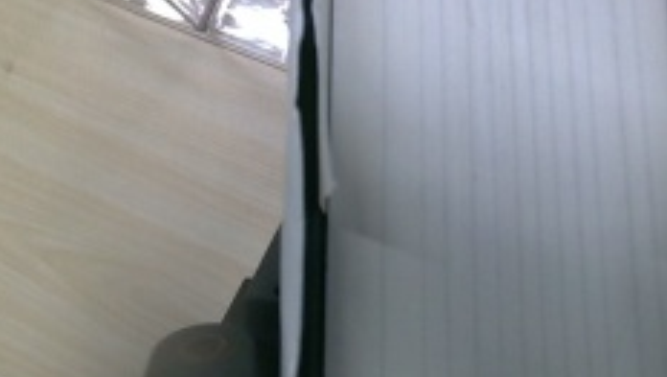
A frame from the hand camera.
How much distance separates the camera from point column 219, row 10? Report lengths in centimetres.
32.3 cm.
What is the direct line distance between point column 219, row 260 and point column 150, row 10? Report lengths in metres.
Around 0.132 m, point to point.
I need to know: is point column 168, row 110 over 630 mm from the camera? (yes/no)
No.
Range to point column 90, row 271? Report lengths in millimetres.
328 mm.
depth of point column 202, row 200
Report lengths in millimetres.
It's 318 mm away.
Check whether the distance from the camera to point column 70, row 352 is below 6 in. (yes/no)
No.
